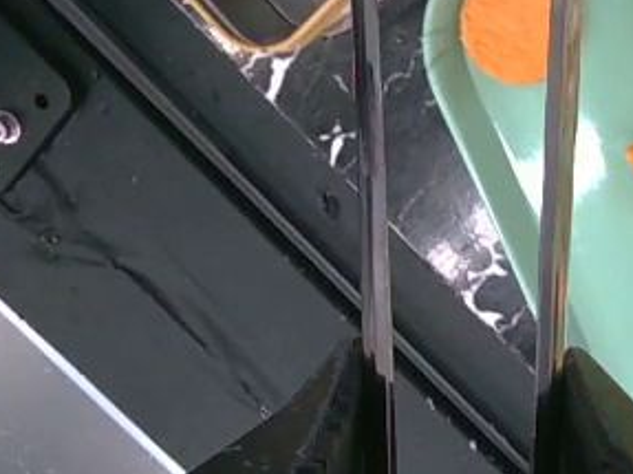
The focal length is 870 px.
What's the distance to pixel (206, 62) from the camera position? 37 cm
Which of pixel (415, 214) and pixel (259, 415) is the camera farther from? Pixel (259, 415)
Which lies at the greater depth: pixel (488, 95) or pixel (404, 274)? Pixel (404, 274)
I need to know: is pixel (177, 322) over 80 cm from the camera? No
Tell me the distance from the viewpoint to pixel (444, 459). 38 cm
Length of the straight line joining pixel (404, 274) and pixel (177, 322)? 10 cm
